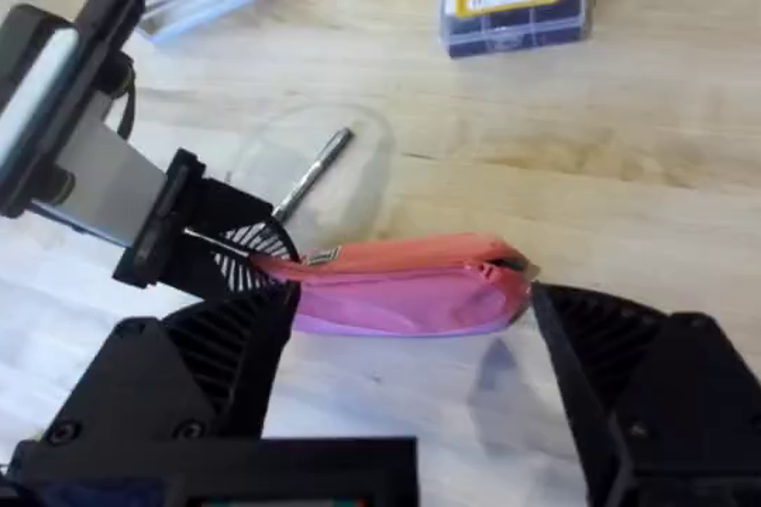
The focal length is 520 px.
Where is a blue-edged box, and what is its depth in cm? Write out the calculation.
Location: (513, 21)
Opposite edges: (440, 29), (589, 29)
Span in pixels = 589 - 440 = 149 px
Real span: about 13.5 cm
Distance from the camera = focal length * real span / span in pixels = 520 * 13.5 / 149 = 47.1 cm
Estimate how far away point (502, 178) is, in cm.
46.2
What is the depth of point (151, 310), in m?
0.553
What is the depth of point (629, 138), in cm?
43.5
